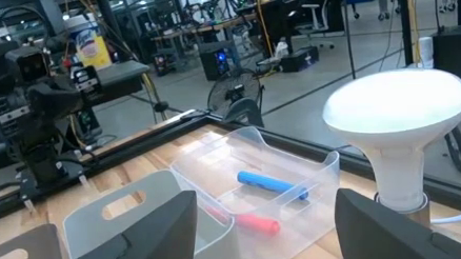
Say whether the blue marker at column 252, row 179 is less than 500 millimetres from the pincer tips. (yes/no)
yes
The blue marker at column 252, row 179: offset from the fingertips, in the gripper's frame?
right 10 millimetres, then down 164 millimetres, then forward 348 millimetres
